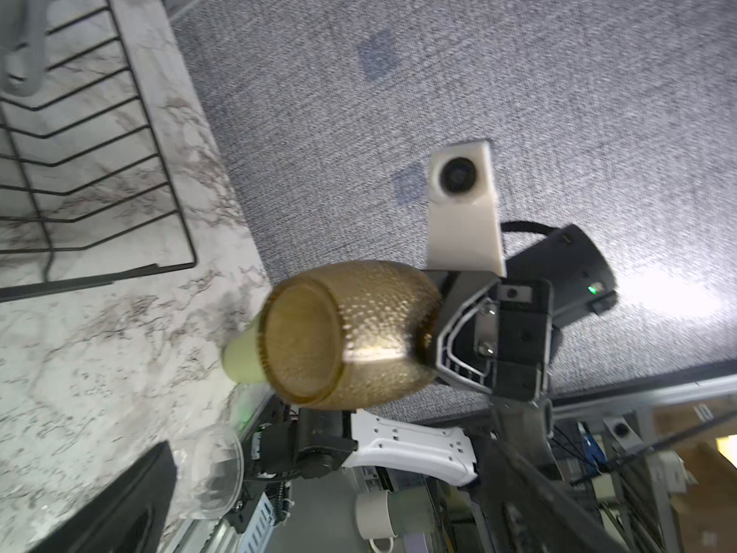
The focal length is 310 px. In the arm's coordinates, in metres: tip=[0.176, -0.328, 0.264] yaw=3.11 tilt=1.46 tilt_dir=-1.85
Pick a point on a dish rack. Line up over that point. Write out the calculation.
Dish rack: at (116, 177)
Spot straight below the gripper: left of the image
Offset right in the image ≈ -0.046 m (measured parallel to the ground, though from here the point appears right of the landing spot)
Offset up in the image ≈ 0.327 m
Image right, in the arm's axes = (cos(yaw), sin(yaw)) = (cos(3.11), sin(3.11)) = (-1.000, 0.032)
Image up, in the arm's axes = (-sin(yaw), cos(yaw)) = (-0.032, -1.000)
Move = offset right * image right + offset up * image up = -0.046 * (-1.000, 0.032) + 0.327 * (-0.032, -1.000) = (0.036, -0.328) m
New position = tip + move = (0.176, -0.328) + (0.036, -0.328) = (0.212, -0.656) m
Length of the move = sqrt(0.036^2 + (-0.328)^2) = 0.330 m
Lined up before moving (within 0.02 m)? 0.330 >= 0.02, so no
